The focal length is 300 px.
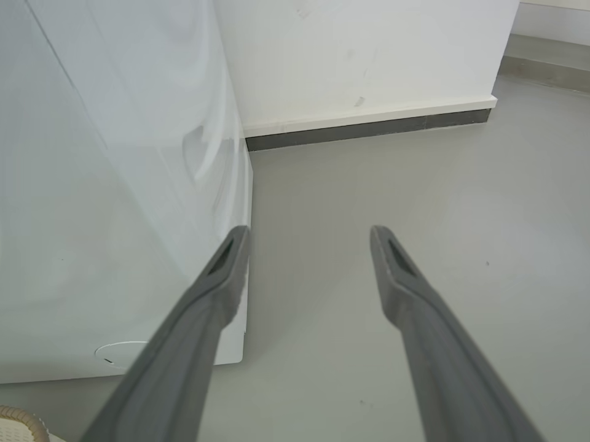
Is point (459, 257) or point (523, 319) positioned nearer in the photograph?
point (523, 319)

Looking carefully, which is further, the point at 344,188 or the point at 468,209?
the point at 344,188

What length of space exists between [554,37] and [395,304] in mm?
1575

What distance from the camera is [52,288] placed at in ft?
0.880

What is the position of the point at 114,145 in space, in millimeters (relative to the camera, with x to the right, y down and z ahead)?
(-109, -46, 184)

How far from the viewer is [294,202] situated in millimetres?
702

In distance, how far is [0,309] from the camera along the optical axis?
286 mm

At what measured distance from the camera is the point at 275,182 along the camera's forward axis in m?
0.761

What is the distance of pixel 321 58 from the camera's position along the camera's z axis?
69.7 centimetres

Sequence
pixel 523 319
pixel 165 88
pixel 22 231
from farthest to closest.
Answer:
pixel 523 319
pixel 165 88
pixel 22 231

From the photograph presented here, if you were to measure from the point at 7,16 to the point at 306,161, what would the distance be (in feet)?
2.299

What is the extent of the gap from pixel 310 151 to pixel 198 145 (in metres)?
0.513

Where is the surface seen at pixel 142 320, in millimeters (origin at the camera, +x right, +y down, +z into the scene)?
(-161, 105, 323)

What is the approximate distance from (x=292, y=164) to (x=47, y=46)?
0.679 meters

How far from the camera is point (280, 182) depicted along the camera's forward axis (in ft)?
2.489

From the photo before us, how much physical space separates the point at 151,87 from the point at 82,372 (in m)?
0.401

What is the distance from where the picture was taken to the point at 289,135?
840 mm

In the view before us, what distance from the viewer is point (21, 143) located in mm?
168

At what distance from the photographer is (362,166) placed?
768 millimetres

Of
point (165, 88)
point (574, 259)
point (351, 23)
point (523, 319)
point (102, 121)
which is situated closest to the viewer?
point (102, 121)

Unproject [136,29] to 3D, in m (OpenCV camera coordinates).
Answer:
(-0.123, -0.148, 0.232)

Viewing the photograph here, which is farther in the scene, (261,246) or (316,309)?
(261,246)

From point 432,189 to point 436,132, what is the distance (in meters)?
0.240
